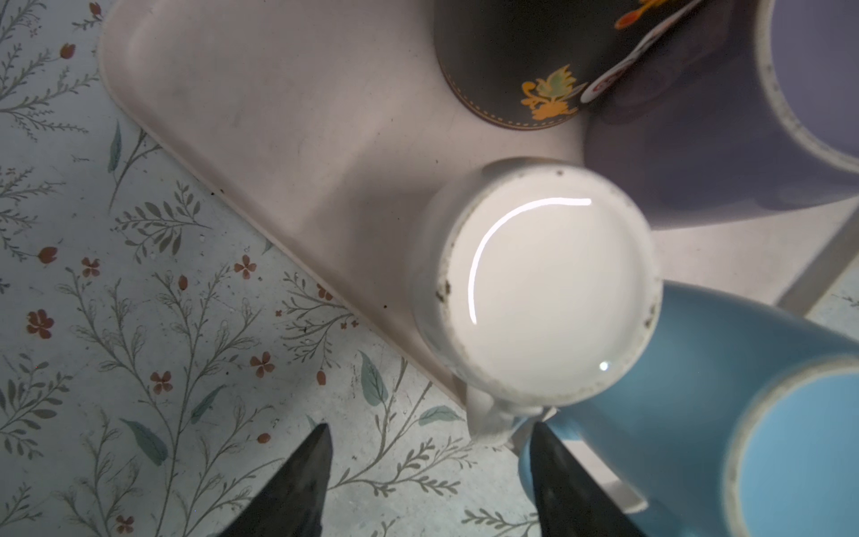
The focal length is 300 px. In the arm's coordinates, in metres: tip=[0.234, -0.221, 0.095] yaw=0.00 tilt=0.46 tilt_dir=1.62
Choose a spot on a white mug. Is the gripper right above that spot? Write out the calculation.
White mug: pixel (547, 288)
Where the gripper would land: (432, 359)
Offset right in the image ≈ 0.028 m
Offset up in the image ≈ 0.046 m
Image right, in the arm's axes = (cos(yaw), sin(yaw)) = (cos(0.00), sin(0.00)) = (1.000, 0.000)
Image up, in the arm's axes = (-sin(yaw), cos(yaw)) = (0.000, 1.000)
Move = offset right · image right + offset up · image up = 0.028 · (1.000, 0.000) + 0.046 · (0.000, 1.000) = (0.028, 0.046) m
New position = tip + move = (0.234, -0.221) + (0.028, 0.046) = (0.262, -0.175) m
Distance to move = √(0.028² + 0.046²) = 0.054 m
Lined up (within 0.02 m)? 0.054 ≥ 0.02, so no
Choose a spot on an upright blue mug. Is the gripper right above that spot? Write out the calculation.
Upright blue mug: pixel (698, 394)
Where the gripper would land: (432, 359)
Offset right in the image ≈ 0.070 m
Offset up in the image ≈ 0.019 m, ignoring height (the point only appears below the landing spot because of the viewpoint)
Image right, in the arm's axes = (cos(yaw), sin(yaw)) = (cos(0.00), sin(0.00)) = (1.000, 0.000)
Image up, in the arm's axes = (-sin(yaw), cos(yaw)) = (0.000, 1.000)
Move = offset right · image right + offset up · image up = 0.070 · (1.000, 0.000) + 0.019 · (0.000, 1.000) = (0.070, 0.019) m
New position = tip + move = (0.234, -0.221) + (0.070, 0.019) = (0.304, -0.202) m
Distance to move = √(0.070² + 0.019²) = 0.073 m
Lined up (within 0.02 m)? 0.073 ≥ 0.02, so no
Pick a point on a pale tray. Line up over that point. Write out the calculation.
Pale tray: pixel (302, 138)
Where the gripper would land: (432, 359)
Offset right in the image ≈ -0.073 m
Offset up in the image ≈ 0.119 m
Image right, in the arm's axes = (cos(yaw), sin(yaw)) = (cos(0.00), sin(0.00)) = (1.000, 0.000)
Image up, in the arm's axes = (-sin(yaw), cos(yaw)) = (0.000, 1.000)
Move = offset right · image right + offset up · image up = -0.073 · (1.000, 0.000) + 0.119 · (0.000, 1.000) = (-0.073, 0.119) m
New position = tip + move = (0.234, -0.221) + (-0.073, 0.119) = (0.161, -0.102) m
Distance to move = √((-0.073)² + 0.119²) = 0.140 m
Lined up before the move (within 0.02 m)? 0.140 ≥ 0.02, so no
